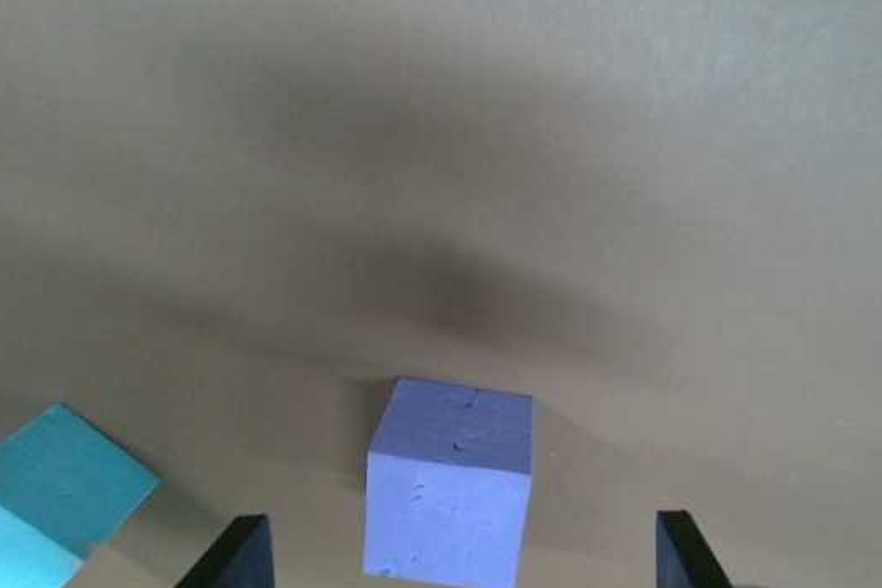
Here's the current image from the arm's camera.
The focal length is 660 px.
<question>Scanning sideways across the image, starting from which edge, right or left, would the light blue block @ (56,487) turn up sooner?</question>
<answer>Left</answer>
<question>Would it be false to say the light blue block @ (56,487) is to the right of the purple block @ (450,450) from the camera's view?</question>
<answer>Yes</answer>
